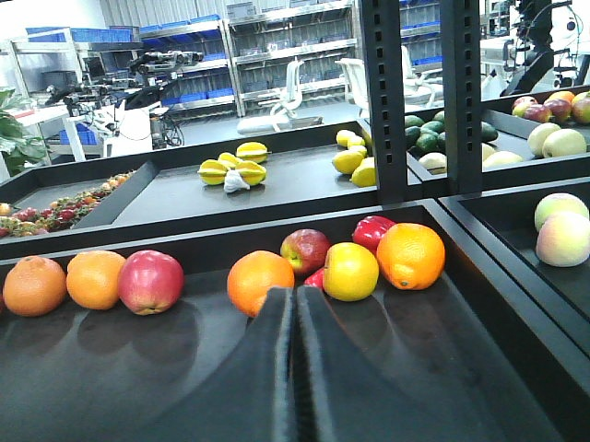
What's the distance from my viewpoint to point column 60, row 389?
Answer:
568 mm
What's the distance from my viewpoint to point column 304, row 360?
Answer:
90 mm
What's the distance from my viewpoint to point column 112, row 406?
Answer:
524 mm
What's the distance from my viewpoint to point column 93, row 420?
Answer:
508 mm
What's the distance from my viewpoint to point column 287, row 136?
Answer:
1543 mm
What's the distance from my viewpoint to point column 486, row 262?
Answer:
563 mm
